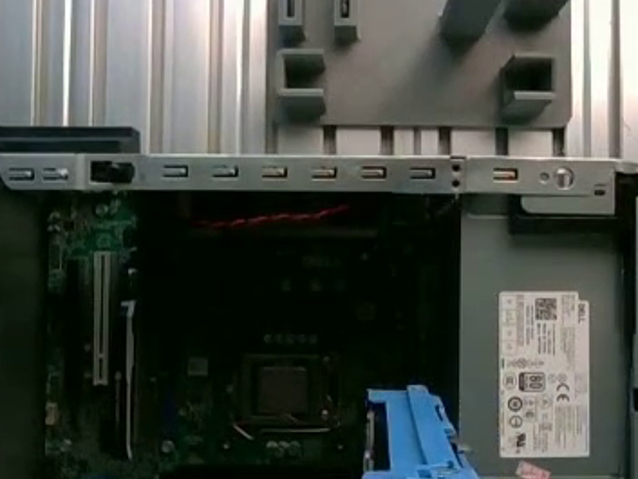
Along the viewing direction, how far away is pixel (356,309)? Round it. Answer: roughly 47 centimeters
How far back from the lens is pixel (550,438)? Round it. Answer: roughly 32 centimeters
How far from pixel (356,309) is pixel (114,37)? Round it. Answer: roughly 25 centimeters
Would you say pixel (557,427) sits under 10 centimeters away from the camera? Answer: no
Need depth of pixel (633,196) from the camera. Round it. Answer: roughly 32 centimeters
Depth reading at pixel (114,37)? Round it. Answer: roughly 51 centimeters
What's the distance from my viewpoint to pixel (481,369)? Round it. Answer: roughly 33 centimeters
